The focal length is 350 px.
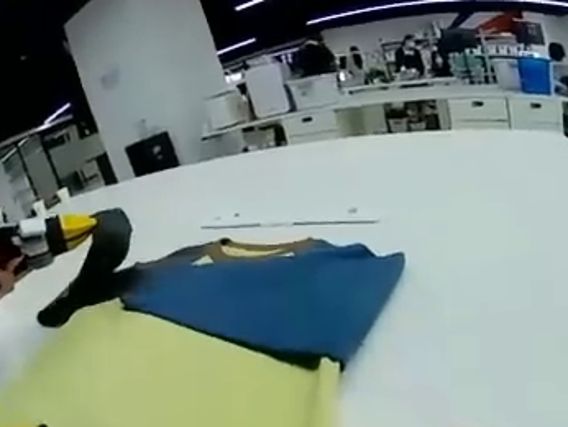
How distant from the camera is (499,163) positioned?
0.538m

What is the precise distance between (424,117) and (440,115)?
0.775ft

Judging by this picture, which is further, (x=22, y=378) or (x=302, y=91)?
(x=302, y=91)

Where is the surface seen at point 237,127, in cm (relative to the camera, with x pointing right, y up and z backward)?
(-33.9, 66.3, -256.9)

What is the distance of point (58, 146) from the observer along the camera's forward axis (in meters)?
4.762

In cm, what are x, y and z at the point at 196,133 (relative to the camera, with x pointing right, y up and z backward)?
(-75.5, 72.3, -295.0)

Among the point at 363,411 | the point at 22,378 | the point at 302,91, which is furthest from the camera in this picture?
the point at 302,91

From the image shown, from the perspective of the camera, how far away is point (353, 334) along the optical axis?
23.5cm

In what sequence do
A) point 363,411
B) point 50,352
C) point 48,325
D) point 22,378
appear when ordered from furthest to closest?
point 48,325, point 50,352, point 22,378, point 363,411

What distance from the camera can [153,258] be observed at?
0.492m

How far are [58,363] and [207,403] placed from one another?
7.72 inches

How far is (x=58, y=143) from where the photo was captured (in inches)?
187.36

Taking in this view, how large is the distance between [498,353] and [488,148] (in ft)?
1.907

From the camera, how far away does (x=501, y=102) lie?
1.764 m

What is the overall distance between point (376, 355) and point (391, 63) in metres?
5.933

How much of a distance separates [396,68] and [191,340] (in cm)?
583.3

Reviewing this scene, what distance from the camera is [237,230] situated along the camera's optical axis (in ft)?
1.671

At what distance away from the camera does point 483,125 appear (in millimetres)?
1871

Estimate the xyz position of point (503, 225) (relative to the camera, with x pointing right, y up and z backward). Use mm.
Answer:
(254, -3, -342)

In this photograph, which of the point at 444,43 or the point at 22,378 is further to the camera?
the point at 444,43

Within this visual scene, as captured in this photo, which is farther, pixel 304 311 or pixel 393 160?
pixel 393 160

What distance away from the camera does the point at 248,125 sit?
8.322ft

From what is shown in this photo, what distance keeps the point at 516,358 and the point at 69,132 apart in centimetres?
609.2
